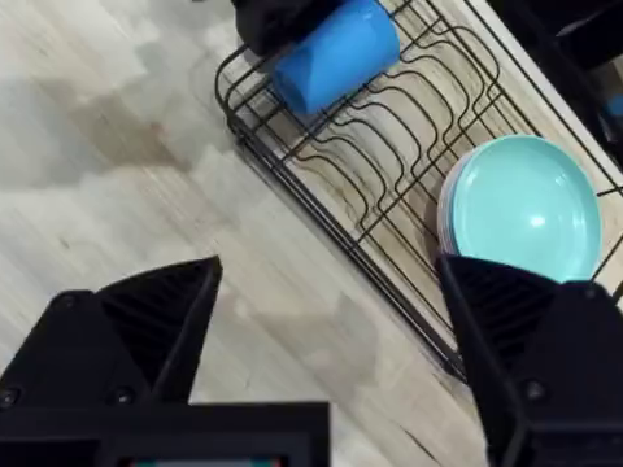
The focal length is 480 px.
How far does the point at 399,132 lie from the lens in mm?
505

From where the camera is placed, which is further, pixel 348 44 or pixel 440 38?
pixel 440 38

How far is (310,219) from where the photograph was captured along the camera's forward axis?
47.1cm

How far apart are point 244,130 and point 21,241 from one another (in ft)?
0.69

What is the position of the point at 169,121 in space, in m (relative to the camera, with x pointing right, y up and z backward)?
(-0.133, 0.105, -0.447)

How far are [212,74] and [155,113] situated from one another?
6.8 cm

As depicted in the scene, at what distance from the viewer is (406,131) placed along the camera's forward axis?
0.51 meters

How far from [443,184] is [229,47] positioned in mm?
252

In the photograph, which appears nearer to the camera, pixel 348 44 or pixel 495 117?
pixel 348 44

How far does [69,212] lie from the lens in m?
0.42

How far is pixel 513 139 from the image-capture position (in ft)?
1.53

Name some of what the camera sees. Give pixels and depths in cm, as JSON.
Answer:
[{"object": "rack", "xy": [395, 183], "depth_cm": 49.6}]

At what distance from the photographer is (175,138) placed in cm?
44.7

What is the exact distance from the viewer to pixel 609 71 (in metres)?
1.56

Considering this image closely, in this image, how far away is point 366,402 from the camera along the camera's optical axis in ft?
1.52

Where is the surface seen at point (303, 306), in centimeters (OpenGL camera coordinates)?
(-0.8, -7.1, -45.9)

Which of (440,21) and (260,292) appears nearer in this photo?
(260,292)

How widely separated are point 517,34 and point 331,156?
134.0cm
